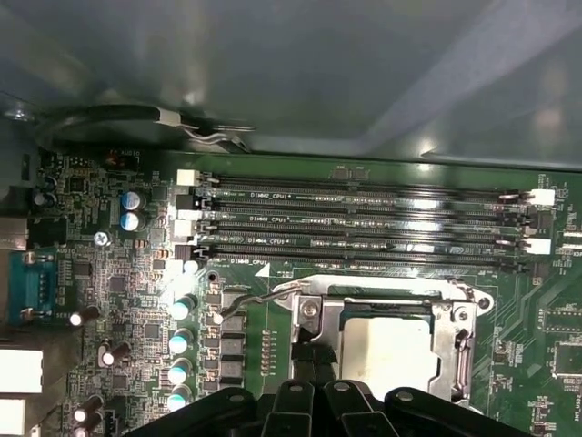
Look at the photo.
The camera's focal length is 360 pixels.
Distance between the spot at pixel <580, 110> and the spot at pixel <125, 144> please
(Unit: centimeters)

16.1 cm

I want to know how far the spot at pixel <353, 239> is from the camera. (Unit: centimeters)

16.6 cm

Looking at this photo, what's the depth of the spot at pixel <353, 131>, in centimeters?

13.2 cm

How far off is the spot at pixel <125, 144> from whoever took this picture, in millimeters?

159 mm

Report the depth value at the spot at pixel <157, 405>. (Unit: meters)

0.168 m

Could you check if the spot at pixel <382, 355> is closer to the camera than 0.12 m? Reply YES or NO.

NO

